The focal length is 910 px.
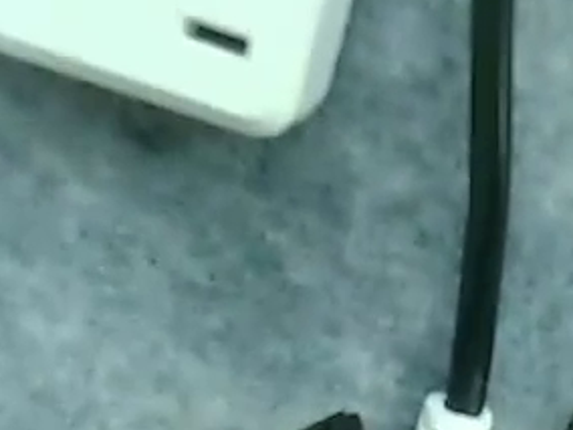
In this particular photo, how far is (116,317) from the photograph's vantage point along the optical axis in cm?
12.6

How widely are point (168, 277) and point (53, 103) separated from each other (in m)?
0.025

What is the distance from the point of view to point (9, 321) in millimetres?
129

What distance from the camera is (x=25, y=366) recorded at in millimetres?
131

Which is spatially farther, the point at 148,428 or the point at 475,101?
the point at 148,428

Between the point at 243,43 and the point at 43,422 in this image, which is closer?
the point at 243,43

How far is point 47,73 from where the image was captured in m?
0.117

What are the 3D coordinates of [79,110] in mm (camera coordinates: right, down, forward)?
(-25, -13, 118)

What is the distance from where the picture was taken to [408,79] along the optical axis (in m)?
0.109

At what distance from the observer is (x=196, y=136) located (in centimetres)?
11.7

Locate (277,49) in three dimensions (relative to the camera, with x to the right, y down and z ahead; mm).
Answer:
(-1, -16, 91)

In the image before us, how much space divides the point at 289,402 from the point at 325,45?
5.3 centimetres

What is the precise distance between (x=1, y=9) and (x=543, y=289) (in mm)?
70

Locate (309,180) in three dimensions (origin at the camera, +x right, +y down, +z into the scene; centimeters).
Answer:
(0.3, -0.4, 11.6)

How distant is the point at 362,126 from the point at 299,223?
0.050 ft

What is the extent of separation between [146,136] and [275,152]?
0.016m

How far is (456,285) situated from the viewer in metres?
0.116

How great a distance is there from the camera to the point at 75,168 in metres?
0.120

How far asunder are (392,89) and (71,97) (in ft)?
0.128

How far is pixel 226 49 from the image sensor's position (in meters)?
0.092

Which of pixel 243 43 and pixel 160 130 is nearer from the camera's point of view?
pixel 243 43
